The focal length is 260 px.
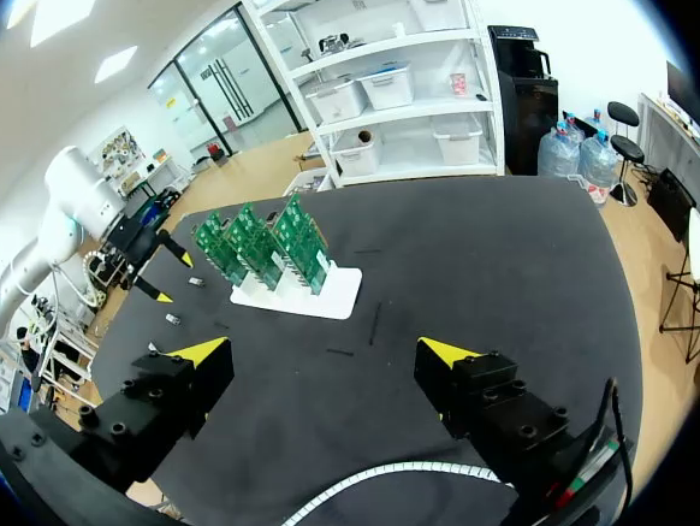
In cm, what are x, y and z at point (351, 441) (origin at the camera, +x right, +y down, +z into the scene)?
(0.5, 18.5, 21.6)

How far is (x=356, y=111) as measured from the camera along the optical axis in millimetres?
1276

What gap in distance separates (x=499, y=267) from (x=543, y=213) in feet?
0.452

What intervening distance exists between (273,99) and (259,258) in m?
3.549

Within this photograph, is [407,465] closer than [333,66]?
Yes

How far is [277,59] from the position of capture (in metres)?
1.093

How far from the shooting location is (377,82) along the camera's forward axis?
112.9cm

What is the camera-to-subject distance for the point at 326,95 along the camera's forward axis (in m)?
1.227

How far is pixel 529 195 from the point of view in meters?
0.338

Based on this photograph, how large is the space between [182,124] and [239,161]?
1.472 metres

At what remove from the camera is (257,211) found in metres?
0.601

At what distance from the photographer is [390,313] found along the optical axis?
0.999 feet

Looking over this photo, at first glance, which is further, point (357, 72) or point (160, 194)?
point (160, 194)

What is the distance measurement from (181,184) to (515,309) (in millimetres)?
4414

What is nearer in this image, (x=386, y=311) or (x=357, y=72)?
(x=386, y=311)

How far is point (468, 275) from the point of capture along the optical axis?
0.299m

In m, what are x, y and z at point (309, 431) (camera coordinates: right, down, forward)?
(-0.041, 0.189, 0.235)
